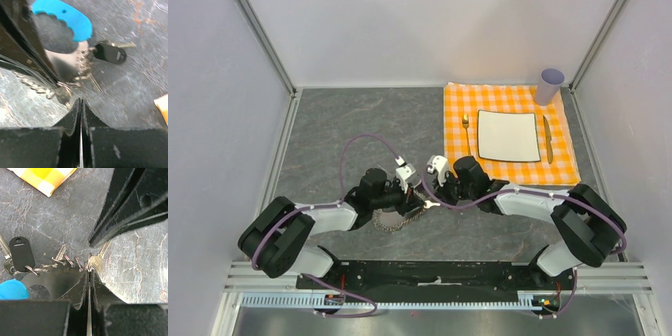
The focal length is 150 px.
Q1. closest to cam between the surface at x=117, y=316 and the surface at x=75, y=266?
A1. The surface at x=117, y=316

Q2. distance from camera to the fob seen at x=22, y=254?
A2. Approximately 0.177 meters

Q3. What's the depth to the surface at x=60, y=200?
A3. Approximately 0.215 meters

Q4. How far is the surface at x=79, y=234 from me, looking through this camera?
A4. Approximately 0.209 meters

